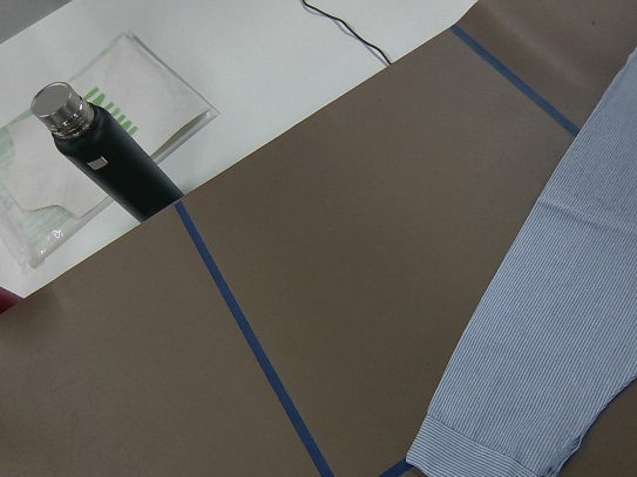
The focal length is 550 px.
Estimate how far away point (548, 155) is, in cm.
57.7
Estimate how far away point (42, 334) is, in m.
0.605
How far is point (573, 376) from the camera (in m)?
0.480
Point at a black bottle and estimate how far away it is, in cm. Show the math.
Position in the image: (87, 134)
Endpoints: (82, 172), (123, 130)
Size in pixels = sqrt((123 - 82)^2 + (172 - 130)^2) = 59 px
True size ≈ 6.7 cm
Depth = focal length * true size / size in pixels = 550 * 6.7 / 59 = 62.5 cm
